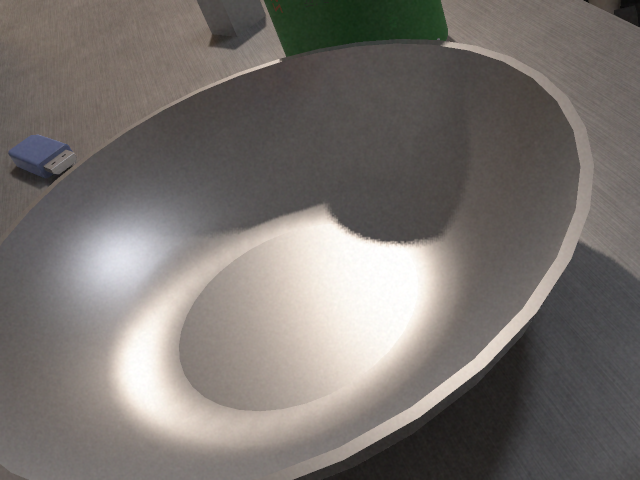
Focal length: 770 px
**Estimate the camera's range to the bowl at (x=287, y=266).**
25.2 cm.

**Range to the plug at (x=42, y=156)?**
About 37.2 cm from the camera.

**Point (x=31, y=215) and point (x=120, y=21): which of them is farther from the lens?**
Point (x=120, y=21) lies farther out.

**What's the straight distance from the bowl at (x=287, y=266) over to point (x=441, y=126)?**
It comes to 6.8 cm.

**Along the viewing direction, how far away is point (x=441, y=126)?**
Roughly 25.0 cm from the viewpoint.

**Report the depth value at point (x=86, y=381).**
It's roughly 22.5 cm from the lens.

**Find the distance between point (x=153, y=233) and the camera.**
Close to 27.2 cm.

